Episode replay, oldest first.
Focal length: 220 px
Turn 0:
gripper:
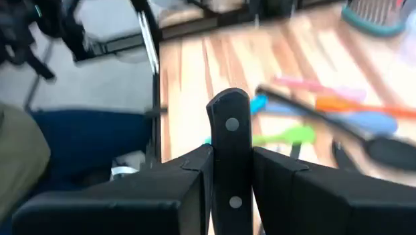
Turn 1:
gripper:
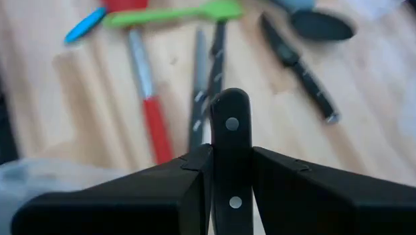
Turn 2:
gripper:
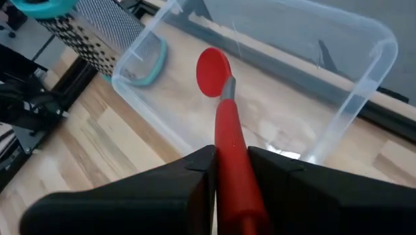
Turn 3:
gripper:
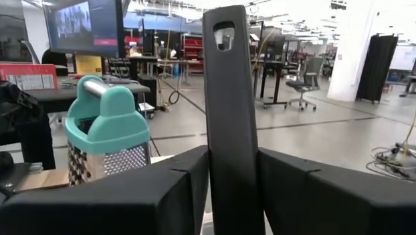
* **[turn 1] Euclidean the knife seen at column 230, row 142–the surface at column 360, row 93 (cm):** 36.2
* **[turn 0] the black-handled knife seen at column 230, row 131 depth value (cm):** 9.7
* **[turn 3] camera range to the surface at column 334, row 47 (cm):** 529.5
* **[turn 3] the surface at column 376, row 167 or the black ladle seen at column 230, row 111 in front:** black ladle seen at column 230, row 111
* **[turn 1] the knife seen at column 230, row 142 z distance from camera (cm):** 9.7
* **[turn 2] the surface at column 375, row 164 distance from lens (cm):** 26.8
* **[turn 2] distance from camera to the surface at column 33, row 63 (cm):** 74.1
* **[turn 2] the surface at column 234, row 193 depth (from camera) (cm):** 7.9
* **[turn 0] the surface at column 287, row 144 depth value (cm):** 45.2
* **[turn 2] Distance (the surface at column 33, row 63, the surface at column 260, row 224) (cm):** 93.4
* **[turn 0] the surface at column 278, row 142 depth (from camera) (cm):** 45.8
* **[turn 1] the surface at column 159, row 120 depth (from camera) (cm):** 26.6
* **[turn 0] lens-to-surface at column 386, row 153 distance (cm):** 39.2
